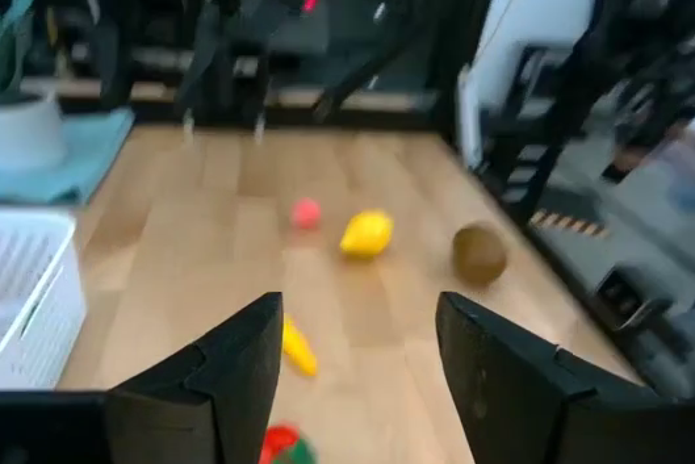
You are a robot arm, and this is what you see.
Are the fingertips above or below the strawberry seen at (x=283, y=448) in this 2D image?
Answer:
above
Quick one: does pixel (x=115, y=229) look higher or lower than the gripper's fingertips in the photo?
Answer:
higher
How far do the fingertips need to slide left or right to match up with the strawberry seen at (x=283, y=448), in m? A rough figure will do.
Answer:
0.03m left
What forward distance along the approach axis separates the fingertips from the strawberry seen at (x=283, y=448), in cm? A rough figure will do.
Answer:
8cm
